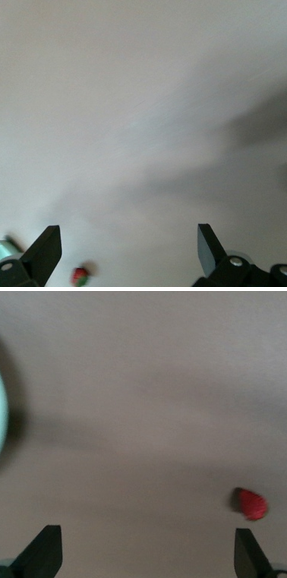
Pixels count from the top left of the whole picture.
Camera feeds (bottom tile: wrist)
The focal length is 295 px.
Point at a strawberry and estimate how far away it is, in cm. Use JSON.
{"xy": [250, 504], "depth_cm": 33.4}
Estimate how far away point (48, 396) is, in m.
0.289
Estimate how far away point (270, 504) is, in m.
0.355
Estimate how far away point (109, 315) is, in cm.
27.4
